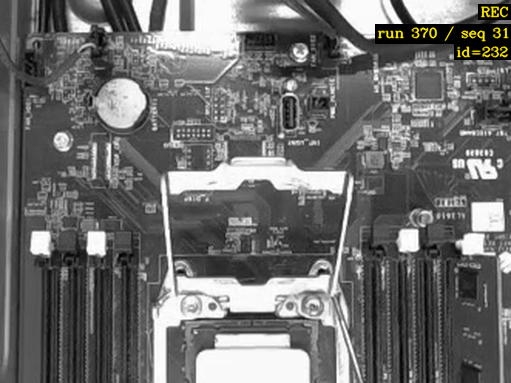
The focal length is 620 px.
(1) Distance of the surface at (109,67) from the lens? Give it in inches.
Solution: 9.6
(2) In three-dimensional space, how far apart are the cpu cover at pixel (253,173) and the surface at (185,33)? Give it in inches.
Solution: 2.5
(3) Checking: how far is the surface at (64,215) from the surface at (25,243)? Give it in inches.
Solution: 0.7
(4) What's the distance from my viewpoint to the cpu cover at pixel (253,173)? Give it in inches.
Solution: 9.5
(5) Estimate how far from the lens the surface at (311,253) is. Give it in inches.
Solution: 9.6
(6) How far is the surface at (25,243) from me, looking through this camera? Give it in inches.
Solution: 9.3
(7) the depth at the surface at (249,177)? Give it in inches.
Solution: 9.5
